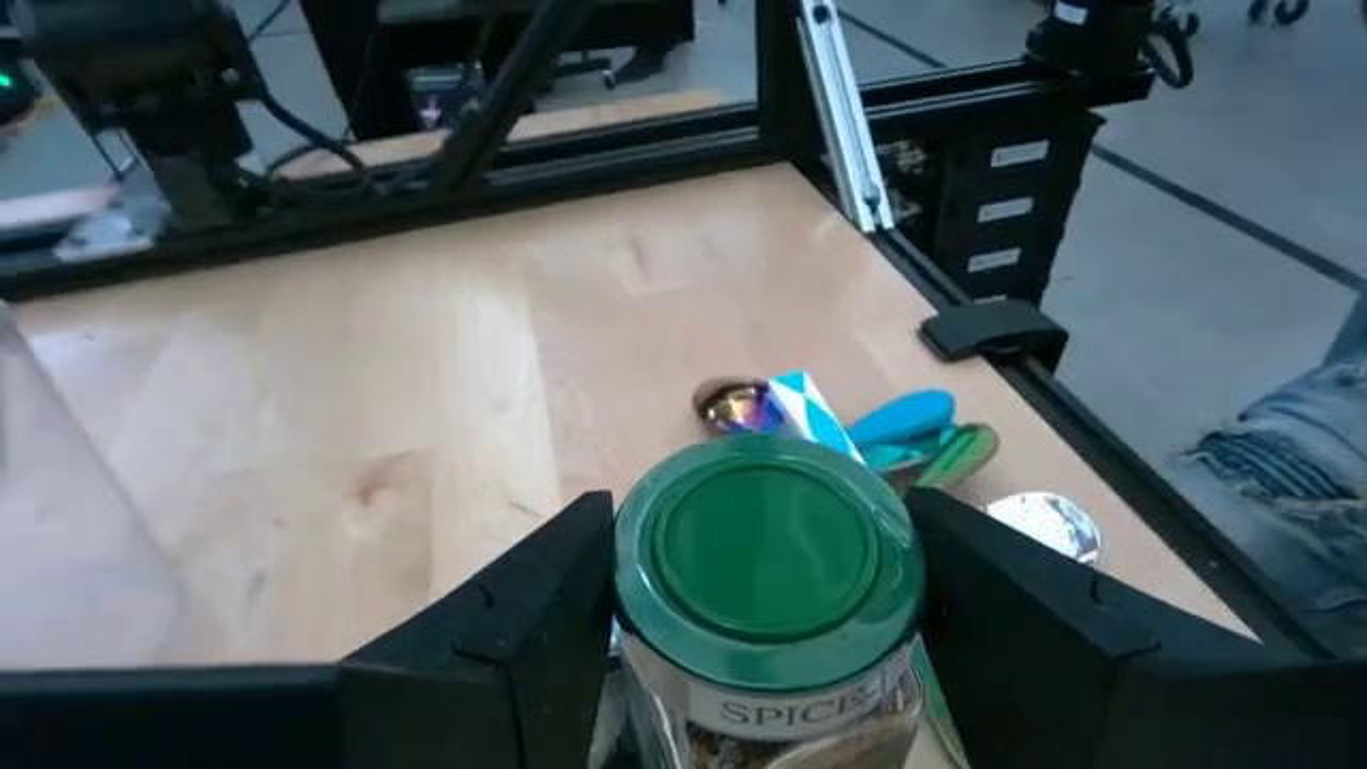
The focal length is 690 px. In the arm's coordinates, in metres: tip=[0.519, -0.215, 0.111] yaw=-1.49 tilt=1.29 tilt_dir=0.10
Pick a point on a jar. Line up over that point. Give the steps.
Jar: at (763, 543)
Going straight down, the gripper lands at: (753, 512)
Offset right in the image ≈ 0.000 m
Offset up in the image ≈ -0.016 m
Image right, in the arm's axes = (cos(yaw), sin(yaw)) = (cos(-1.49), sin(-1.49)) = (0.081, -0.997)
Image up, in the arm's axes = (-sin(yaw), cos(yaw)) = (0.997, 0.081)
Move = offset right × image right + offset up × image up = 0.000 × (0.081, -0.997) + (-0.016) × (0.997, 0.081) = (-0.016, -0.001) m
New position = tip + move = (0.519, -0.215) + (-0.016, -0.001) = (0.503, -0.216) m
Distance to move = √((-0.016)² + (-0.001)²) = 0.016 m
Lined up to begin with (within 0.02 m)? 0.016 < 0.02, so yes
